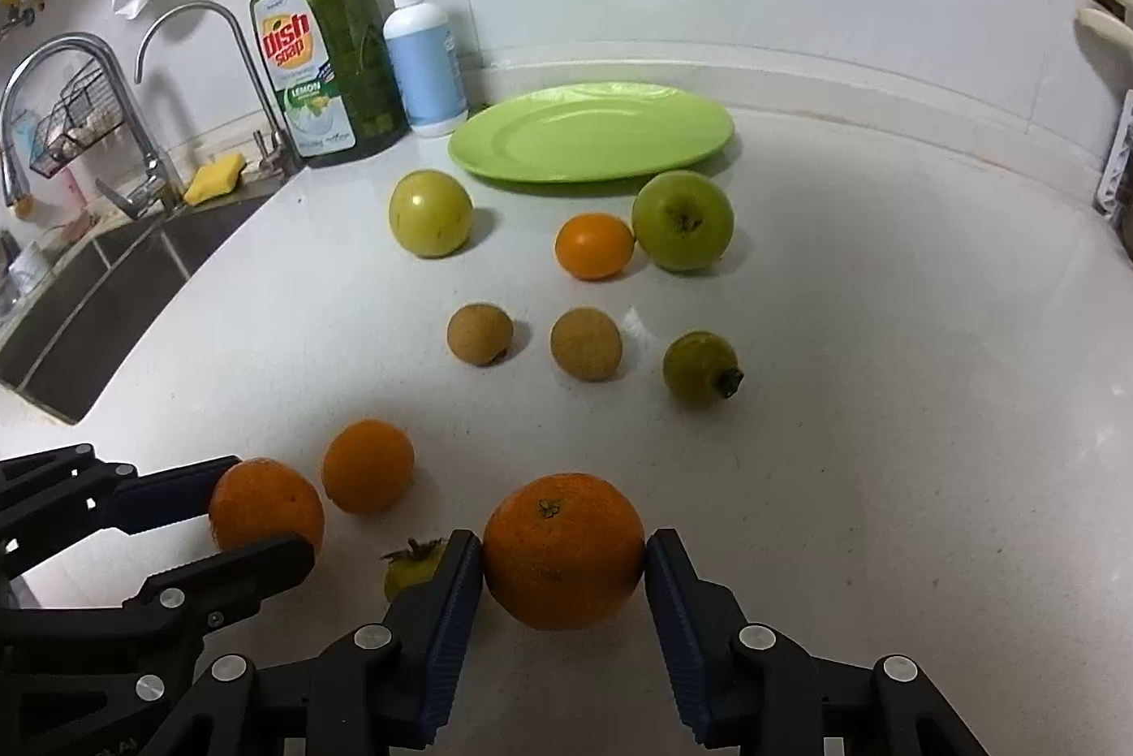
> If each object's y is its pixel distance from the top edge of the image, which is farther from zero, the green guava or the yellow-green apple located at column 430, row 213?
The green guava.
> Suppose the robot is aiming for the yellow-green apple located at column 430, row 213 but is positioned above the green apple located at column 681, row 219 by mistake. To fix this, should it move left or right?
Left.
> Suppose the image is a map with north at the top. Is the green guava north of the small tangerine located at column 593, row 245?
No.
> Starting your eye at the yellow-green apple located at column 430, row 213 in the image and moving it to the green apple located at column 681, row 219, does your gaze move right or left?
Right.
